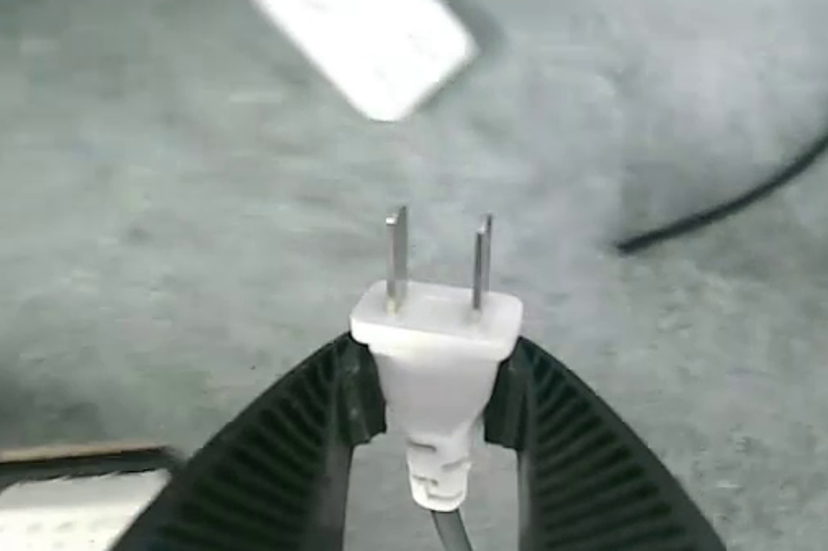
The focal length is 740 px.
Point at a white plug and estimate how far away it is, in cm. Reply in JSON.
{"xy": [437, 337], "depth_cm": 11.6}
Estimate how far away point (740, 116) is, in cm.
20.2
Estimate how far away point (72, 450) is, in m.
0.24
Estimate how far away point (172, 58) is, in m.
0.19
